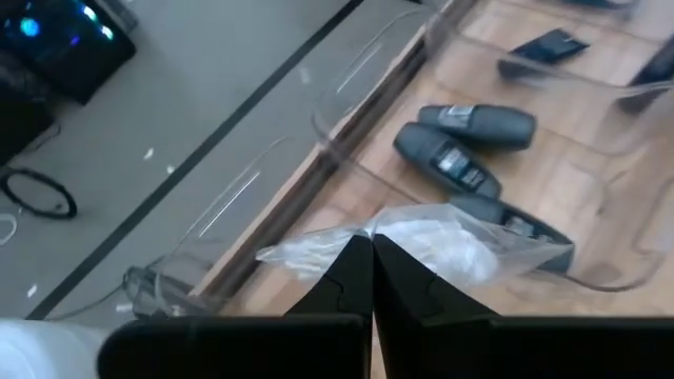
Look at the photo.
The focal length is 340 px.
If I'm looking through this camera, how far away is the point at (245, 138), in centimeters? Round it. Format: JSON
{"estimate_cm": 155}
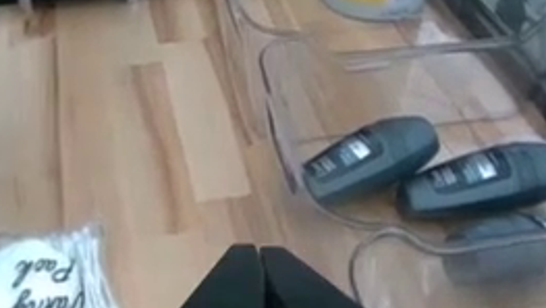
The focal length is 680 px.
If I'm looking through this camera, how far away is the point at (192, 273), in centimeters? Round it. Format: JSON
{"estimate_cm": 43}
